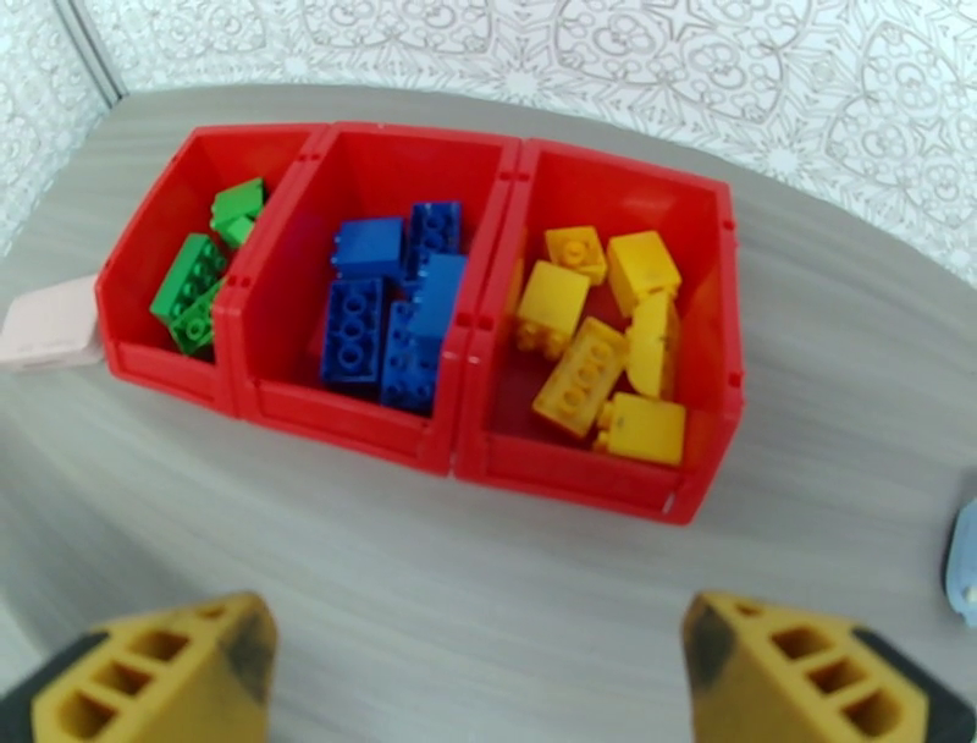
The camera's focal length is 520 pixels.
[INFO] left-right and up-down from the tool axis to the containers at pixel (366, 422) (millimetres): 58 to the left / 45 down
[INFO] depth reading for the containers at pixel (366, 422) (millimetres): 239
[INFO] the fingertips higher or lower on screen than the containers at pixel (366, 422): lower
